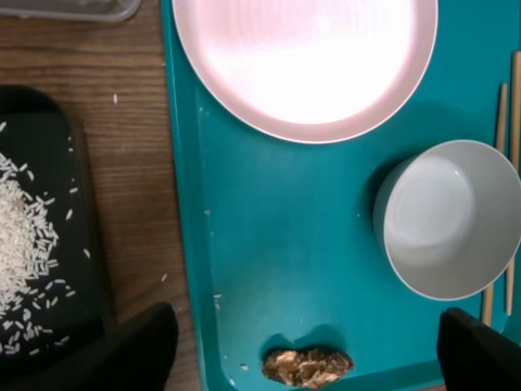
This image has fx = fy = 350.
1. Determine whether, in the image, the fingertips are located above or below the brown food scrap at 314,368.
Above.
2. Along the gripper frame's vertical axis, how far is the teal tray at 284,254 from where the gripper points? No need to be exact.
Down: 9 cm.
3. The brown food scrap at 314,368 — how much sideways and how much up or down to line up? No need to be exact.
Right: 0 cm and down: 17 cm.
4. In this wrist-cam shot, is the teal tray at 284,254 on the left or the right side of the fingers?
Left.
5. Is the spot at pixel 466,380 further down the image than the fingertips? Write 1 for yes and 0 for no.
1.
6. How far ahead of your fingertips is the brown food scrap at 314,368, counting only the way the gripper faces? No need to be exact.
12 cm.
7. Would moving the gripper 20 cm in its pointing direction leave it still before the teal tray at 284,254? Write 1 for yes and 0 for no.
0
